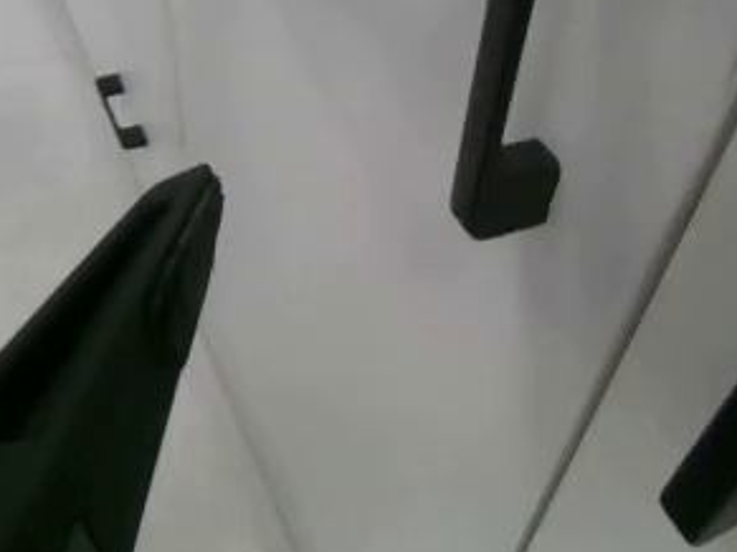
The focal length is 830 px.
### Need the camera-distance difference: pixel (x=221, y=454) minus pixel (x=593, y=393).
(1) 31 cm
(2) 16 cm
(3) 9 cm
(4) 60 cm
(4)

### Work out whether pixel (x=563, y=406) or pixel (x=49, y=393) is the more distant one.
(1) pixel (x=563, y=406)
(2) pixel (x=49, y=393)
(1)

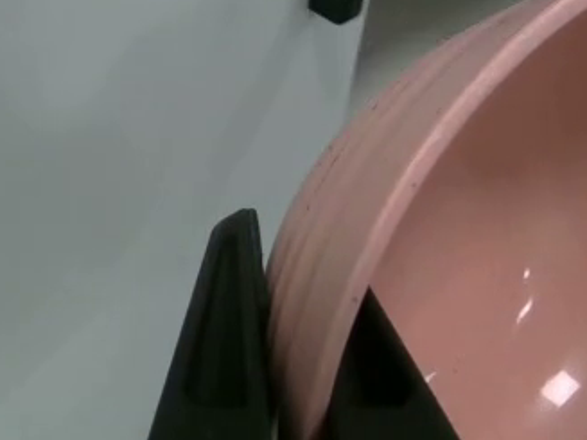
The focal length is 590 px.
### Need the camera-distance difference: pixel (x=516, y=351) minus pixel (x=370, y=169).
(1) 24 cm
(2) 14 cm
(3) 8 cm
(3)

### Work out whether pixel (x=577, y=117) or pixel (x=194, y=205) is the more distant one.
(1) pixel (x=577, y=117)
(2) pixel (x=194, y=205)
(2)

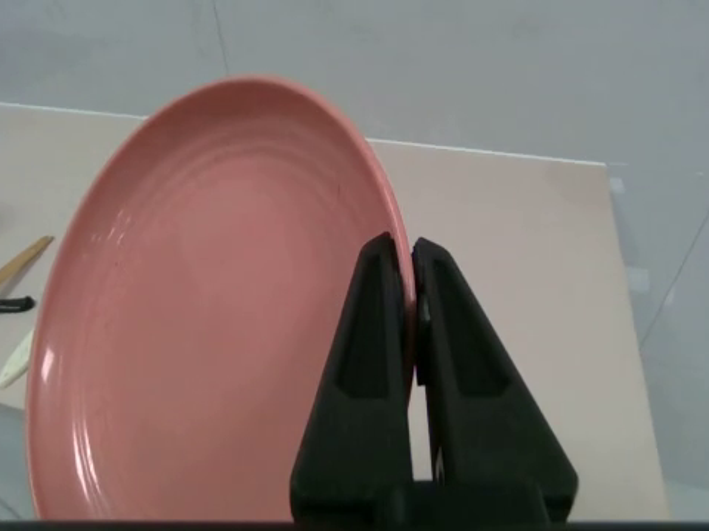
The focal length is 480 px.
### Need the camera-distance difference: pixel (x=152, y=173) minus pixel (x=495, y=409).
(1) 11 cm
(2) 5 cm
(1)

### Work out whether pixel (x=468, y=217) or pixel (x=146, y=227) is the more distant one.
(1) pixel (x=146, y=227)
(2) pixel (x=468, y=217)
(2)

